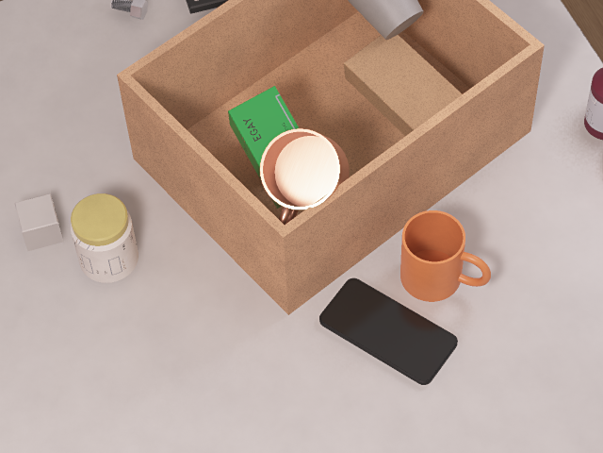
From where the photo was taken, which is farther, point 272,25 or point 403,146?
point 272,25

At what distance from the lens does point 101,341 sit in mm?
1885

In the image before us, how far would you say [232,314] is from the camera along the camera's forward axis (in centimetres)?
190.0

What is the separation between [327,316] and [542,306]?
25.2 centimetres

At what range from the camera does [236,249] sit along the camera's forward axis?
6.257 feet

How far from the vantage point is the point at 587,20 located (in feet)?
9.882

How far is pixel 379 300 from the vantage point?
189.5cm

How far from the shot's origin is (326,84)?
207.6 centimetres

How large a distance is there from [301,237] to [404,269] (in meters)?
0.159

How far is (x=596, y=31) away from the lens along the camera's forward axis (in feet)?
9.832

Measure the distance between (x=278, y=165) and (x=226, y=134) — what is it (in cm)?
20.0

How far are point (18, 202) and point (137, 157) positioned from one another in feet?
0.531

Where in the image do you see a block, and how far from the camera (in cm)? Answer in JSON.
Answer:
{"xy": [39, 222], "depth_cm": 192.4}

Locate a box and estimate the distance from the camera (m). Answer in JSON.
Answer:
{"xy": [399, 82], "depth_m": 1.962}

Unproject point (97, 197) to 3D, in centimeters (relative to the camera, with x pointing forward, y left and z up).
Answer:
(187.8, 23.7, 3.3)

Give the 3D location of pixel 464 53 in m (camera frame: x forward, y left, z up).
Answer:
(2.025, -0.205, 0.216)

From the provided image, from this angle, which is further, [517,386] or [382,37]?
[382,37]

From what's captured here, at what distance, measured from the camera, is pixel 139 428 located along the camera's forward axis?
1.823 metres
